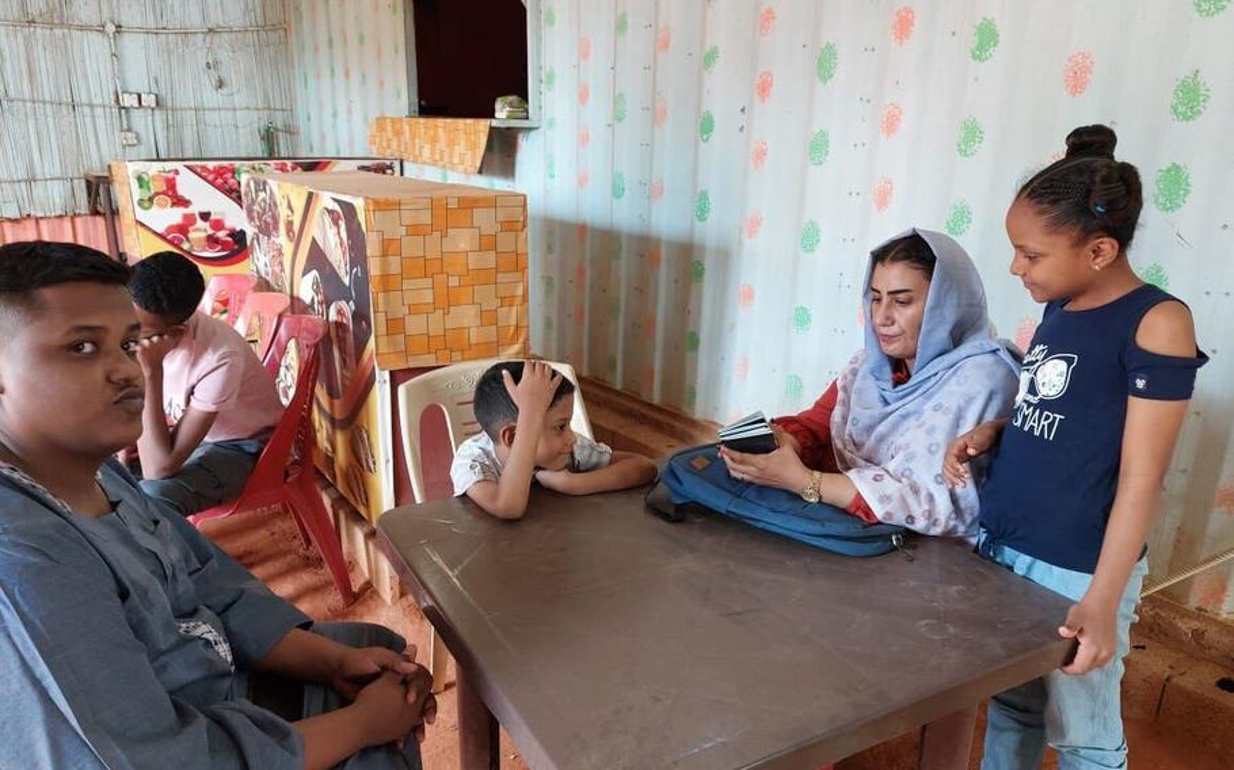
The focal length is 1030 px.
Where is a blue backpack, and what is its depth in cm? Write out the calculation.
Location: (764, 506)
Edge pixels: (661, 476), (907, 552)
Span in the image = √((907 - 661)² + (552 - 476)²) = 257 px
Physical span ≈ 41.8 cm
Distance from the camera = focal length · physical span / span in the image = 1030 · 41.8 / 257 = 167.5 cm
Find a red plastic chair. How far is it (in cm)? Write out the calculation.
Location: (294, 452)
Edge pixels: (289, 316), (346, 603)
Span in the image = √((346 - 289)² + (603 - 316)²) = 293 px
Physical span ≈ 79.1 cm
Distance from the camera = focal length · physical span / span in the image = 1030 · 79.1 / 293 = 278.1 cm
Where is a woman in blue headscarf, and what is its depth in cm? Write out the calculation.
Location: (901, 397)
Edge pixels: (844, 509), (966, 254)
Span in the image = √((966 - 844)² + (509 - 254)²) = 283 px
Physical span ≈ 47.3 cm
Distance from the camera = focal length · physical span / span in the image = 1030 · 47.3 / 283 = 172.2 cm
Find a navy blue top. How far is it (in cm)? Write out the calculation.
Location: (1076, 427)
Edge pixels: (1024, 552), (1146, 284)
Span in the image = √((1146 - 1024)² + (552 - 284)²) = 294 px
Physical span ≈ 45.0 cm
Distance from the camera = focal length · physical span / span in the image = 1030 · 45.0 / 294 = 157.7 cm
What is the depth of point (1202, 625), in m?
2.085
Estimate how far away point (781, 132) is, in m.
2.710
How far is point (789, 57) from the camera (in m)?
2.655
